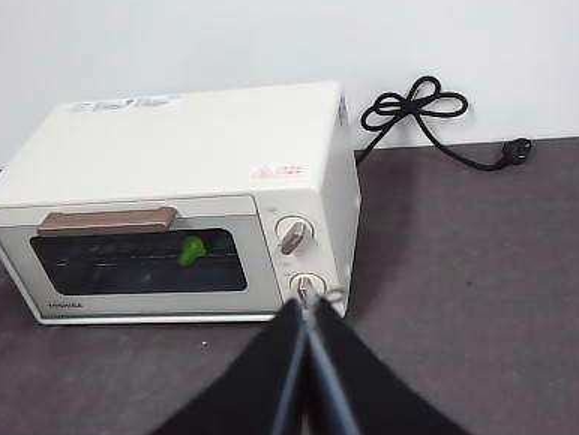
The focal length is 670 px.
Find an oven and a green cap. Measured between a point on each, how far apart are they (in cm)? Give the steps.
Oven: pixel (179, 207), depth ~ 65.1 cm
Green cap: pixel (192, 251), depth ~ 68.3 cm
Gap across the image ~ 4.6 cm
Depth gap = 68.3 - 65.1 = 3.2 cm
Straight-line distance = sqrt(gap across the image**2 + depth gap**2) = sqrt(4.6**2 + 3.2**2) = 5.6 cm
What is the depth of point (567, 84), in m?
0.935
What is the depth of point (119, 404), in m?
0.703
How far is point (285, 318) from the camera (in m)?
0.118
